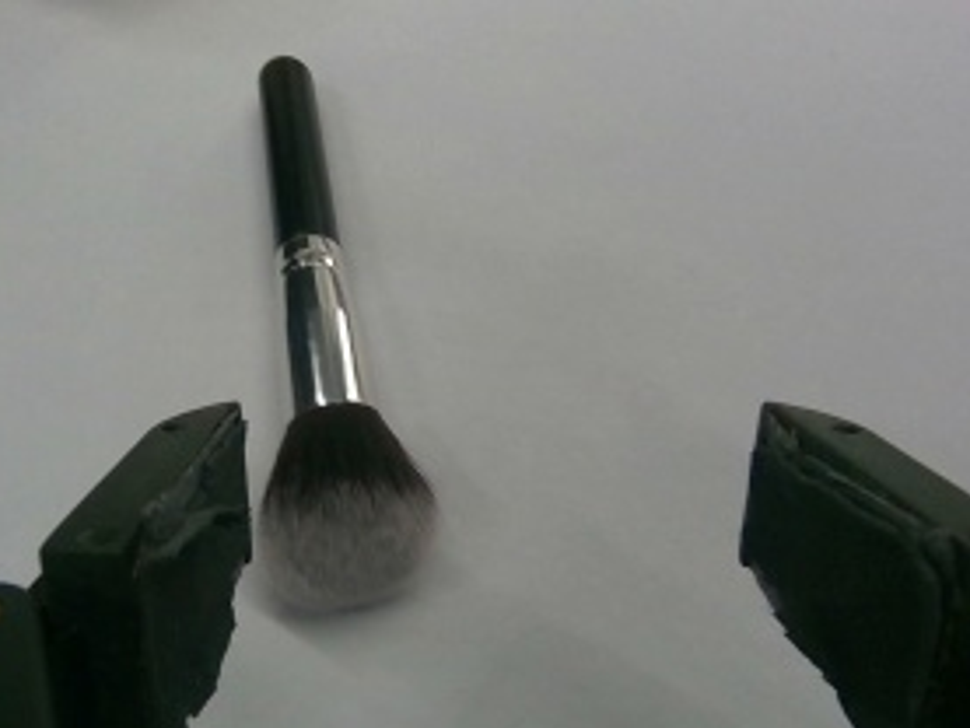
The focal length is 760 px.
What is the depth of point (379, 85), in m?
0.238
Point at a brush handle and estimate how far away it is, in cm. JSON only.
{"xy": [288, 113], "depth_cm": 21.3}
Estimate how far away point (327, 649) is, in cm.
15.5
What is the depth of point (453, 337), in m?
0.190
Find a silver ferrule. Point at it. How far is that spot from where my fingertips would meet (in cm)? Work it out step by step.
Where the fingertips would meet: pixel (486, 463), depth ~ 11.2 cm
Silver ferrule: pixel (309, 267), depth ~ 18.4 cm
Ahead = object depth - fingertip depth = 18.4 - 11.2 = 7.2 cm
Right of the fingertips ~ -3.7 cm
Down from the fingertips ~ -4.3 cm
Distance = sqrt(ahead**2 + right**2 + down**2) = sqrt(7.2**2 + (-3.7)**2 + (-4.3)**2) = 9.2 cm
